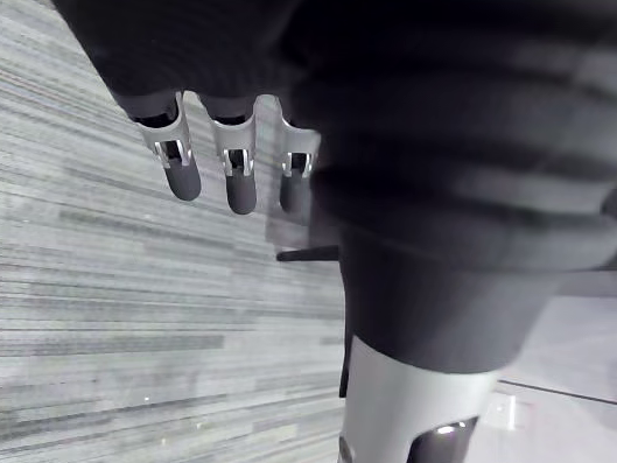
How far does the camera sit from the spot at pixel 516,450 (cm)?
Answer: 86.2
I need the actual distance from the spot at pixel 516,450 to the spot at pixel 77,453, not the on-screen one. Use cm.
Answer: 98.5
Which object has the greater depth, the spot at pixel 237,106 or the spot at pixel 165,236?
Answer: spot at pixel 165,236
How far back from the lens is the spot at pixel 77,453 (cm)?
Answer: 57.3
Please report the distance between the lens and the spot at pixel 416,190. Use cm.
Answer: 5.3
